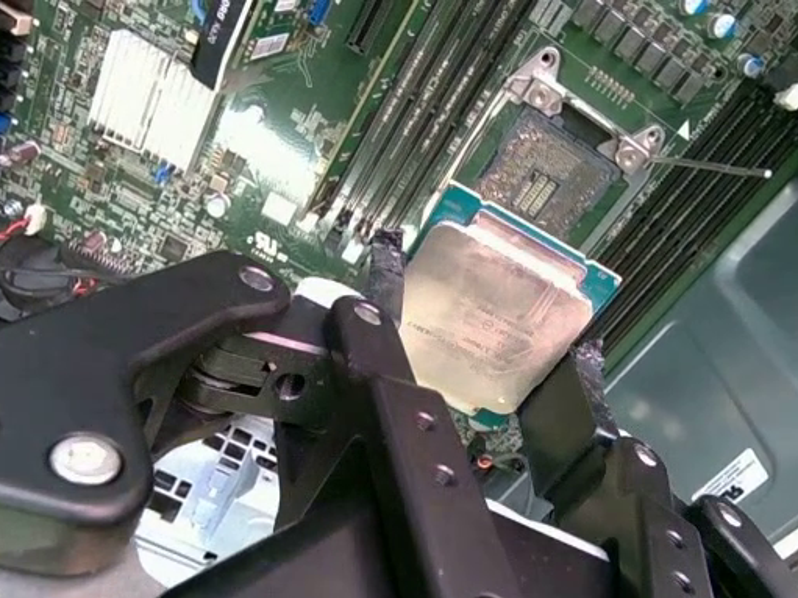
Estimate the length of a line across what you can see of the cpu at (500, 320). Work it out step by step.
Real size ≈ 4.2 cm
Endpoints: (407, 266), (561, 355)
Size in pixels = √((561 - 407)² + (355 - 266)²) = 178 px
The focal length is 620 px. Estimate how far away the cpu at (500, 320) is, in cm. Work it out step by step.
Depth = focal length × real size / size in pixels = 620 × 4.2 / 178 = 14.6 cm
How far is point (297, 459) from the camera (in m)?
0.106
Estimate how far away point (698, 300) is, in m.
0.290
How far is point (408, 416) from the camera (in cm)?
8.4
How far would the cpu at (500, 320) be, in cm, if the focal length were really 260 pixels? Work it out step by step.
Depth = focal length × real size / size in pixels = 260 × 4.2 / 178 = 6.1 cm
